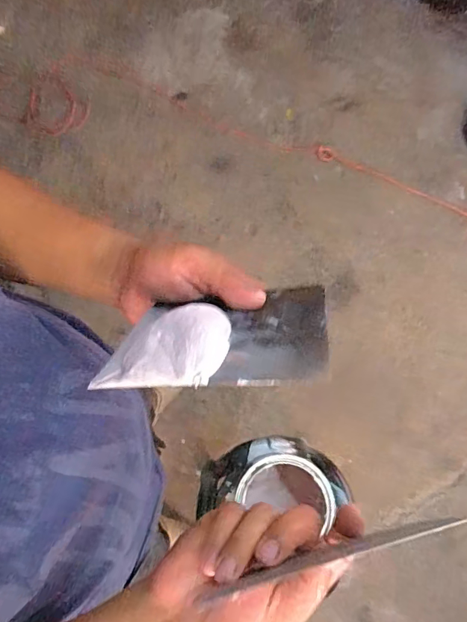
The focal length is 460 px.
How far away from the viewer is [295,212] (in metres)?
1.805

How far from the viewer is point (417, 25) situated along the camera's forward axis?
194.5 cm

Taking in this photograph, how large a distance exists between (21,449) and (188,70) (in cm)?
188.7

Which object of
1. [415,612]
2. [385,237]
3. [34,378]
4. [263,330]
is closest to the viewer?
[263,330]

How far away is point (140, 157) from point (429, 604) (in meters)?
1.764

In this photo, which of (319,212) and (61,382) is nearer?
(61,382)

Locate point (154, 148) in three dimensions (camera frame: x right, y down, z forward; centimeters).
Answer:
(-31.5, -65.1, 184.9)

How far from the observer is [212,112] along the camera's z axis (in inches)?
73.53

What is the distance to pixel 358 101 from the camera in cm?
185.2

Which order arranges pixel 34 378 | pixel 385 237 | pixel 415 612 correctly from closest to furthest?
pixel 34 378 < pixel 415 612 < pixel 385 237

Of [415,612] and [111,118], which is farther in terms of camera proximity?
[111,118]

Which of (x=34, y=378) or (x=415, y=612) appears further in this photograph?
(x=415, y=612)

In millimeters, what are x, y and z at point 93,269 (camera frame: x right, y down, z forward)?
(-114, -34, 374)

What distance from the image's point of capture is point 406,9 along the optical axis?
77.18 inches

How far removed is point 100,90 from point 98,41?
206mm

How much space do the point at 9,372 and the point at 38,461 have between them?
0.066 meters

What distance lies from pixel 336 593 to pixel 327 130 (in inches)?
63.65

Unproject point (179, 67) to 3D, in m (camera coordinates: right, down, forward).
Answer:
(-0.219, -0.990, 1.870)

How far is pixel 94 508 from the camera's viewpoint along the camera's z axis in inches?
14.15

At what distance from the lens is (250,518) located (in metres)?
0.296

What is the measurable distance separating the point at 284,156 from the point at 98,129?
74.3cm

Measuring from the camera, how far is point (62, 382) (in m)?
0.366

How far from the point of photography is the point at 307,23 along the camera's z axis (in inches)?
74.35
